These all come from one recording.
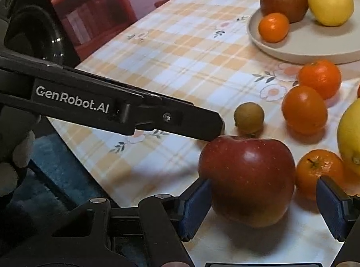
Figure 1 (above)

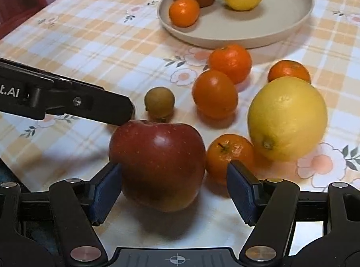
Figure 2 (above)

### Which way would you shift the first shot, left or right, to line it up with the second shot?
Left

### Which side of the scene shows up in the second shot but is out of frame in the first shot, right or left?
Right

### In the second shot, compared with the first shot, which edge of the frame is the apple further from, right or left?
Right

